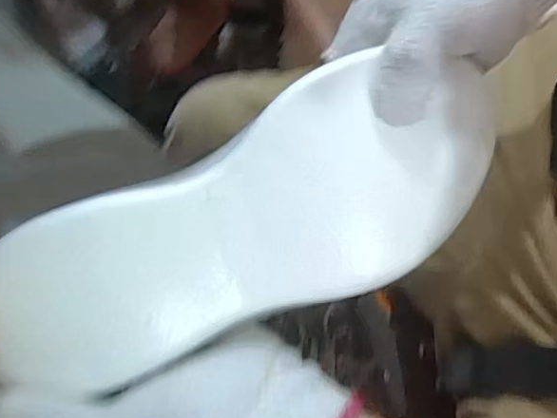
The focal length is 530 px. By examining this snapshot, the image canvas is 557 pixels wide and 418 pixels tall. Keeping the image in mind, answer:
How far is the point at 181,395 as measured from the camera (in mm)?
256

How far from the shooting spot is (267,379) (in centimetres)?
26.2

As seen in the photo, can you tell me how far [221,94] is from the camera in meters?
0.485

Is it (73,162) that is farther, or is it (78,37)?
(78,37)

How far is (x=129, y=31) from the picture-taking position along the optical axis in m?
1.250

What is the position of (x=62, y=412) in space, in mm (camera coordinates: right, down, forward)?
(-101, 95, 252)

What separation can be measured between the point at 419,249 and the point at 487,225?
0.131 m

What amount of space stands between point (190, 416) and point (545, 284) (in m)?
0.237

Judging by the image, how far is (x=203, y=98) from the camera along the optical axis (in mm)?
492

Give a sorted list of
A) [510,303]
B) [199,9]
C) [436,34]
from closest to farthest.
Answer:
[436,34] → [510,303] → [199,9]

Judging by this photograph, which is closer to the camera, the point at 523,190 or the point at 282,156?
the point at 282,156

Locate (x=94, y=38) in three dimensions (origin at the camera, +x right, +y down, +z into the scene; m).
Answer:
(-0.425, -0.395, 1.252)

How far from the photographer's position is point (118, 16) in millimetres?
1247

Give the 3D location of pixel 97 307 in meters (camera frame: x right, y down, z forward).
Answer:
(-0.088, 0.048, 0.264)

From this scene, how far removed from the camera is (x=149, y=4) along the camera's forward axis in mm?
1268

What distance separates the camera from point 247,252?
0.268m

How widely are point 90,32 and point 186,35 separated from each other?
1.241 ft

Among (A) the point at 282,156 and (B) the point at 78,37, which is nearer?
(A) the point at 282,156

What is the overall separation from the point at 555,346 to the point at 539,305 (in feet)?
0.092

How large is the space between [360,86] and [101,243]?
14.9 centimetres

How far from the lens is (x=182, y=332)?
10.52 inches

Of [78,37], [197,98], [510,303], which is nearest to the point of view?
[510,303]

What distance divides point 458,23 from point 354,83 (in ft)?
0.198
